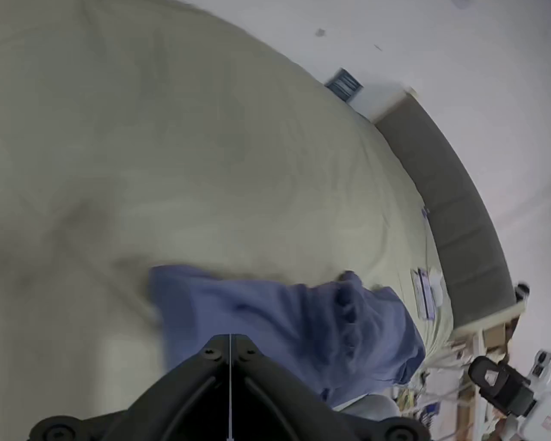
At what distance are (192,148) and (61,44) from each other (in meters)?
0.241

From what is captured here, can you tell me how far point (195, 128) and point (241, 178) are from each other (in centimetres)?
7.8

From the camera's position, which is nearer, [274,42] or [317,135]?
[317,135]

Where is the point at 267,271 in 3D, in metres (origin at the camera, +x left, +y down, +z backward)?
(0.008, 0.051, -0.242)

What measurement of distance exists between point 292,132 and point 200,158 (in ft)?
0.731

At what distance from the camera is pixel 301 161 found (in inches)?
15.16

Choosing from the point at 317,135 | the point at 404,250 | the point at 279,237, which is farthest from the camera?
the point at 404,250

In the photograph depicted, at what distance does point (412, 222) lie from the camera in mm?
815

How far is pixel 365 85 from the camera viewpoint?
1.112m

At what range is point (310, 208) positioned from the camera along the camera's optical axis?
0.346 meters

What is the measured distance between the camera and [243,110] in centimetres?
33.8

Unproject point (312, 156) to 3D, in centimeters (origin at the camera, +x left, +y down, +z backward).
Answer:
(-6.7, -11.3, -42.5)

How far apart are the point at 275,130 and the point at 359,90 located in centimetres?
104.0

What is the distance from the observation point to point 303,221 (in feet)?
1.055

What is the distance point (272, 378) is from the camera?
0.225 feet

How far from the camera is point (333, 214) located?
391 millimetres

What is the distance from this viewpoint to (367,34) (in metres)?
0.867

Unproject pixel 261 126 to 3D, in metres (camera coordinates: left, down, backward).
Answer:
(0.018, -0.140, -0.349)

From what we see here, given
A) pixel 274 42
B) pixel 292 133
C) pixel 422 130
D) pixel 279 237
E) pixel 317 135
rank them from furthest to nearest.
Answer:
pixel 422 130, pixel 274 42, pixel 317 135, pixel 292 133, pixel 279 237

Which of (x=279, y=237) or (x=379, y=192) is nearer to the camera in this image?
(x=279, y=237)

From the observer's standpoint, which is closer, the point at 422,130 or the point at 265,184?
the point at 265,184

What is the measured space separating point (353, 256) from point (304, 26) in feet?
3.240

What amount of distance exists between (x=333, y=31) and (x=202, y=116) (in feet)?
3.241
